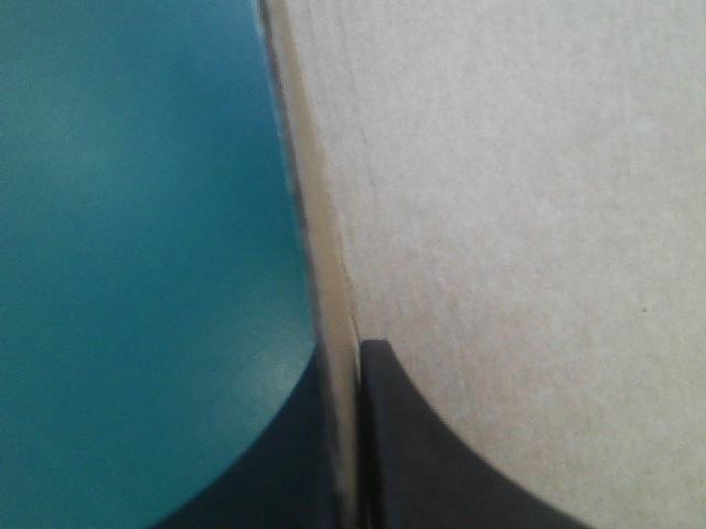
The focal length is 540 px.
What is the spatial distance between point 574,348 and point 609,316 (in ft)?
0.053

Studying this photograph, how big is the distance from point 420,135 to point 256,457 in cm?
13.5

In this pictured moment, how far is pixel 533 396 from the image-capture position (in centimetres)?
19.8

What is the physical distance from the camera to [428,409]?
87mm

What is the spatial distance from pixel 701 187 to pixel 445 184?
0.082 meters

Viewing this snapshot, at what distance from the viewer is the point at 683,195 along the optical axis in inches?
7.10

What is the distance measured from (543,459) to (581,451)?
14mm

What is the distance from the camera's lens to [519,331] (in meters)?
0.194

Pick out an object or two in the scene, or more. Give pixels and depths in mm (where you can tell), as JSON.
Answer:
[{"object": "teal-green worktop", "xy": [134, 220]}, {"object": "box", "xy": [530, 165], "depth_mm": 184}]

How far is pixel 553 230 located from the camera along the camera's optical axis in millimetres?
187

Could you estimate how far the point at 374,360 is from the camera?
0.104m

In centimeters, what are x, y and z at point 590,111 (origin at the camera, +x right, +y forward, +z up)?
(7.9, 17.9, 4.1)

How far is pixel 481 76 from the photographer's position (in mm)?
181

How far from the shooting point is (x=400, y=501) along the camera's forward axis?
0.063 meters

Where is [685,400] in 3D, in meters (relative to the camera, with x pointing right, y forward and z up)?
(0.117, 0.192, -0.057)
